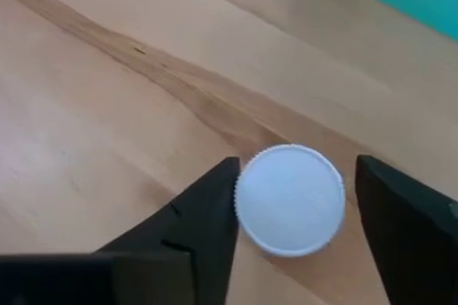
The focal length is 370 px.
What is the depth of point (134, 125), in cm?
16.3
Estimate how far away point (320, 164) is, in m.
0.09
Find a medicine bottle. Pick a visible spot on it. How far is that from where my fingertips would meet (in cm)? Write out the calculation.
Where the fingertips would meet: pixel (306, 174), depth ≈ 10.9 cm
Medicine bottle: pixel (290, 199), depth ≈ 8.9 cm
Forward = object depth − fingertip depth = 8.9 − 10.9 = -2.0 cm
Right of the fingertips ≈ -0.6 cm
Down from the fingertips ≈ 0.3 cm
Distance = √(forward² + right² + down²) = √((-2.0)² + (-0.6)² + 0.3²) = 2.1 cm
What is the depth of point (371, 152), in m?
0.15
